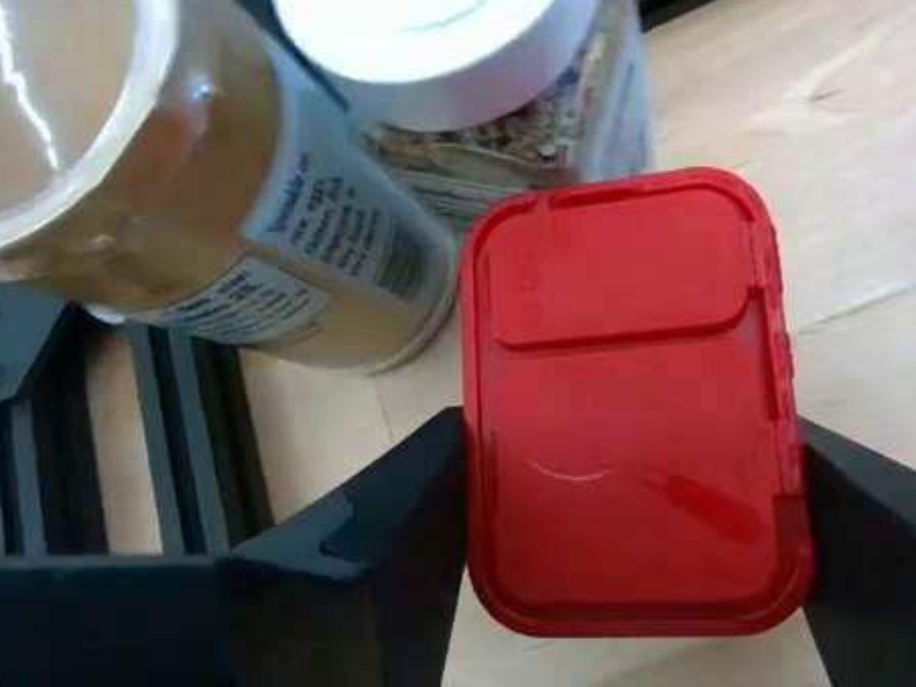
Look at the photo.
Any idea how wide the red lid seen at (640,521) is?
0.044 m

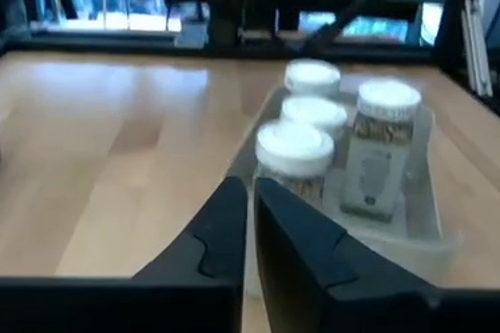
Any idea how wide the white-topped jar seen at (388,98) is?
0.041 m

